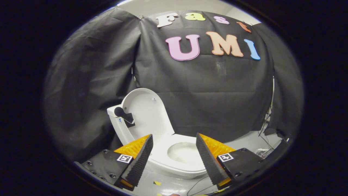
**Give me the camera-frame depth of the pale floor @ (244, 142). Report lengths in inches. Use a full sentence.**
From the viewpoint of this photo, the pale floor @ (244, 142) is 28.0 inches away.

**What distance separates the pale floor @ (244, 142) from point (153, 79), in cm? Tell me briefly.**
From the pale floor @ (244, 142) to point (153, 79) it is 131.2 centimeters.

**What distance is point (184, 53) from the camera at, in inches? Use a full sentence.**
Seen from the camera, point (184, 53) lies at a depth of 26.0 inches.

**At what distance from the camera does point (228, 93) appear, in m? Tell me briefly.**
The camera sees point (228, 93) at a depth of 0.679 meters.

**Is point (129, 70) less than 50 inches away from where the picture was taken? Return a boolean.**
True

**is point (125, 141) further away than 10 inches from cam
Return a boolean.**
True

